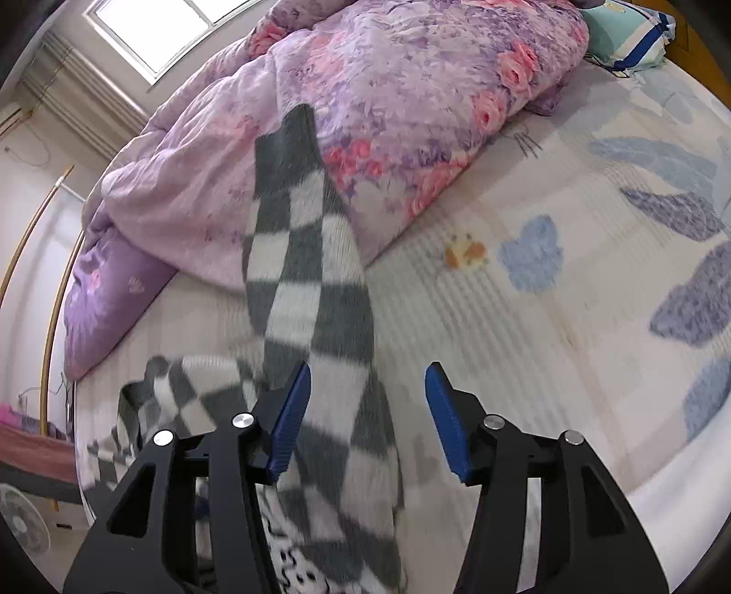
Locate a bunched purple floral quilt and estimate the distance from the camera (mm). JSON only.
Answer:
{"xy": [365, 114], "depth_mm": 197}

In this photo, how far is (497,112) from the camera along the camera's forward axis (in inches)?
7.69

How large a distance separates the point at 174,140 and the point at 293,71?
22.6 cm

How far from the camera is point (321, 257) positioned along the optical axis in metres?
0.197

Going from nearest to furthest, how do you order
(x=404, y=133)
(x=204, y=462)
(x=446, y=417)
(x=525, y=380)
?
(x=204, y=462), (x=446, y=417), (x=525, y=380), (x=404, y=133)

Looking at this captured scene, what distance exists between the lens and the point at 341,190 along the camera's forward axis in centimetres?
21.7

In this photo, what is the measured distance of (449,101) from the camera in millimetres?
186

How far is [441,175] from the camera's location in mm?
227

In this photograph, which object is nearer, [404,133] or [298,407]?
[298,407]

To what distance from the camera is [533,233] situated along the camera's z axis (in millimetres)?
206

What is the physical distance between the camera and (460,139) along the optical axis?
0.205 metres

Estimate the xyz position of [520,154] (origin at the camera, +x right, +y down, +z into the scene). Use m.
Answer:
(0.162, -0.152, 0.235)

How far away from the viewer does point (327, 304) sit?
18.5 cm

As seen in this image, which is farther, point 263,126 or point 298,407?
point 263,126

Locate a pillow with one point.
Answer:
(630, 32)

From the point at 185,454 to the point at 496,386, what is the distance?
189mm

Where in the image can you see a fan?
(23,521)

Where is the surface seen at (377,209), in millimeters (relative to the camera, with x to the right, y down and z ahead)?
(9, -75, 226)

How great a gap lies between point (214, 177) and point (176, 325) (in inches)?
8.74

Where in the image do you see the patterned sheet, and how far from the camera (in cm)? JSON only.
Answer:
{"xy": [594, 273], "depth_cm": 17.3}

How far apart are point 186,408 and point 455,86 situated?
40.0 centimetres
